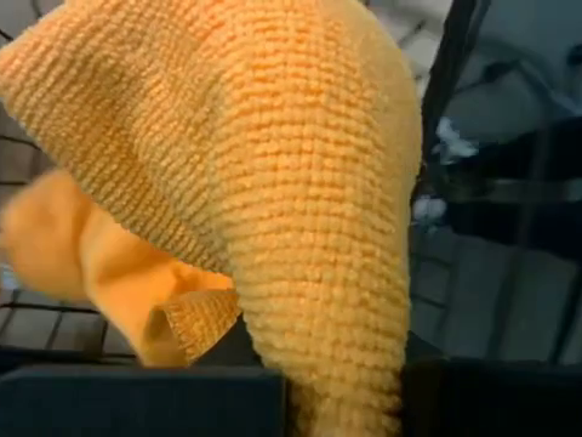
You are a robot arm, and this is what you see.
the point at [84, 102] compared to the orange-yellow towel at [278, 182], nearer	The orange-yellow towel at [278, 182]
